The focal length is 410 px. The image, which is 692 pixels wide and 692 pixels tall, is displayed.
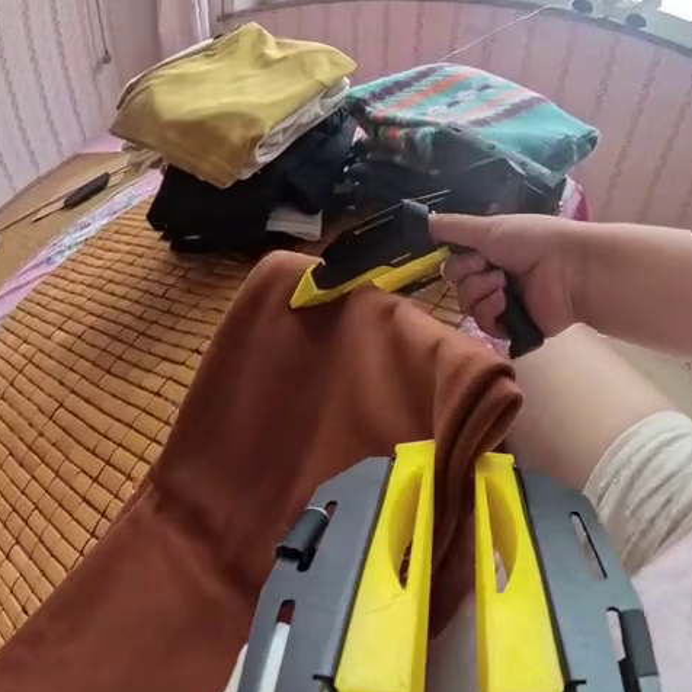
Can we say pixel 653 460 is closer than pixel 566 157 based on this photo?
Yes

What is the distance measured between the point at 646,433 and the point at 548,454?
0.095 meters

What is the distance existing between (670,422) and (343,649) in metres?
0.334

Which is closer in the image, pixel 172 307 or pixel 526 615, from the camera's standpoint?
pixel 526 615

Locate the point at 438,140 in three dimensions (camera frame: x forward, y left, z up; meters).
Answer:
(0.551, -0.113, 0.297)

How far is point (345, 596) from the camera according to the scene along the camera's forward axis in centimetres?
6.7

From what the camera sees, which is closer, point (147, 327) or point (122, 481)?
point (122, 481)

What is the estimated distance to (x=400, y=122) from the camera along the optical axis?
590 mm

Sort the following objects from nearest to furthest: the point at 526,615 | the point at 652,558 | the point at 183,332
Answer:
the point at 526,615
the point at 652,558
the point at 183,332

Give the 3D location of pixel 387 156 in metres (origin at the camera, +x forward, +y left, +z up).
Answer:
(0.660, -0.053, 0.316)

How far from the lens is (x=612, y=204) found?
128.7cm

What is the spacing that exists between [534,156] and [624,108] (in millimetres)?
961

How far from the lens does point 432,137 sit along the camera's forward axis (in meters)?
0.546

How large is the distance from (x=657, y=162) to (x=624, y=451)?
4.525 ft

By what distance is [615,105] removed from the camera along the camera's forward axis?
106.8cm

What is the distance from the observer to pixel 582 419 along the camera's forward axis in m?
0.319

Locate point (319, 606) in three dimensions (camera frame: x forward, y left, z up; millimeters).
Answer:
(66, 7, -47)

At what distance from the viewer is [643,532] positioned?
0.679 feet

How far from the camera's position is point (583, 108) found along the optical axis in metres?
1.144

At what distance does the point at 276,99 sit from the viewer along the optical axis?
0.556m

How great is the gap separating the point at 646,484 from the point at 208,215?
2.319ft

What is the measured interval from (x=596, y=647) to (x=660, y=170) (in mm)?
1612

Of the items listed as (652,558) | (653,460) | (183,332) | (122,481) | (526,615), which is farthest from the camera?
(183,332)
